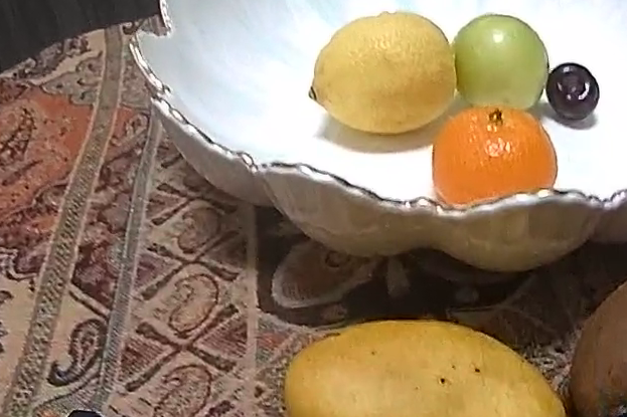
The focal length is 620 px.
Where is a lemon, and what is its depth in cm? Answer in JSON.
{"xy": [384, 69], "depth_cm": 24.3}
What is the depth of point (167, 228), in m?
0.248
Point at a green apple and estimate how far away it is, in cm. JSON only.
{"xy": [500, 60], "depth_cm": 25.9}
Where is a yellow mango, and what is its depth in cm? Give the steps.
Location: (423, 403)
Edges: (283, 416), (557, 393)
Size in pixels = sqrt((557 - 283)^2 + (416 - 393)^2) = 275 px
Actual size ≈ 7.2 cm
Depth = focal length * actual size / size in pixels = 620 * 7.2 / 275 = 16.2 cm
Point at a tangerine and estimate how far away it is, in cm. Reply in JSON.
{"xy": [493, 157], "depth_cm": 21.3}
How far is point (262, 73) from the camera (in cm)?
30.6
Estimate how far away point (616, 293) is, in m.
0.161
